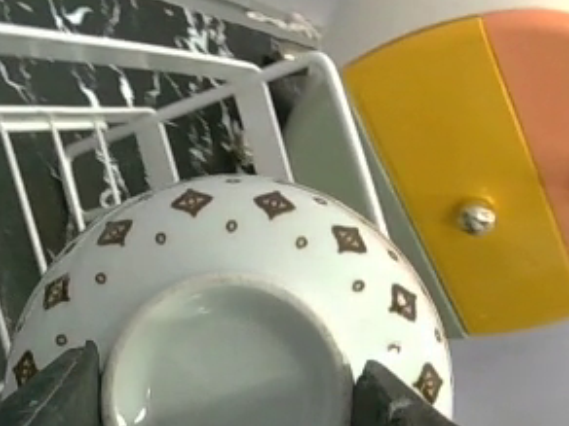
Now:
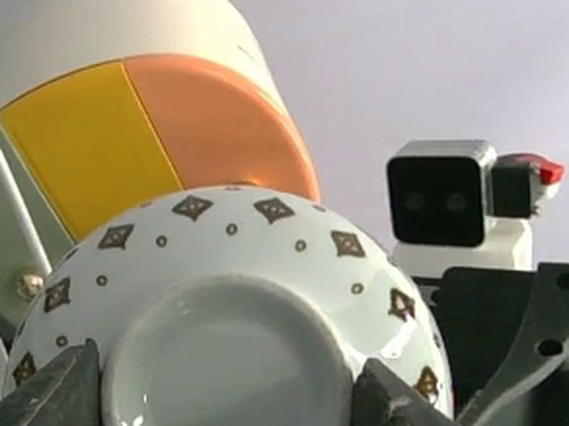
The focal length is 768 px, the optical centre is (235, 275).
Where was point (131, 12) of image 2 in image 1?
out of view
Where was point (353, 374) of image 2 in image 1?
moved
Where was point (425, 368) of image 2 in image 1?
moved
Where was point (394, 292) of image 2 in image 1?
moved
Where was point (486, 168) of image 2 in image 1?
out of view
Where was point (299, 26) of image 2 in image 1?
out of view
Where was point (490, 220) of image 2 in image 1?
out of view
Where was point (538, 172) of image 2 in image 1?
out of view
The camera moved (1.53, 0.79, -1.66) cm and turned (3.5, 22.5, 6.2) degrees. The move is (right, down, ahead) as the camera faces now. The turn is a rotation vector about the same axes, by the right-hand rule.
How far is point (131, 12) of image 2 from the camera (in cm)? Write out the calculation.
Same point in image 1: out of view, so can't triangulate
Depth by eye ≈ 48.9 cm
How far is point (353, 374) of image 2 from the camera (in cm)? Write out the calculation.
Same point in image 1: it moved, so can't triangulate
Depth by eye ≈ 15.3 cm
